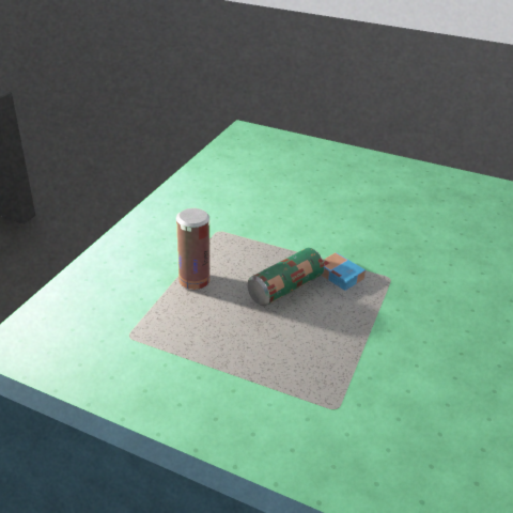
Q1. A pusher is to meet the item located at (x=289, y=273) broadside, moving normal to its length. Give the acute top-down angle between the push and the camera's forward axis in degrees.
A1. 42

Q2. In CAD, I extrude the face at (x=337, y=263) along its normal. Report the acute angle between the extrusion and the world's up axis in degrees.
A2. 0

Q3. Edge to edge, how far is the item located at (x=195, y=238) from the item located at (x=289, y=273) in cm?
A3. 6.9

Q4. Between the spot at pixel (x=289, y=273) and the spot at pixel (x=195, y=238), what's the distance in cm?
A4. 16.3

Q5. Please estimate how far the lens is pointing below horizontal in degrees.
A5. 36

